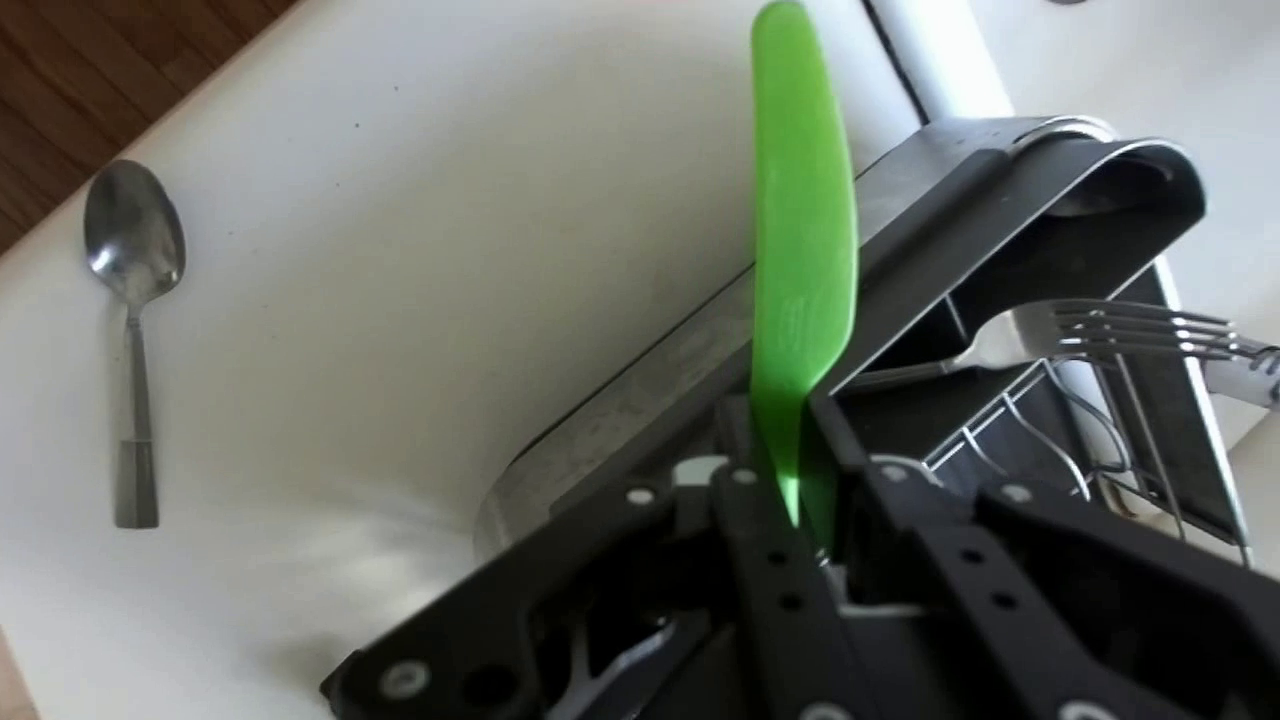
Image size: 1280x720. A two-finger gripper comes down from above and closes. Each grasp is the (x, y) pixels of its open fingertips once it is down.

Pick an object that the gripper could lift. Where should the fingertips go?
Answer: [[59, 234], [218, 236]]

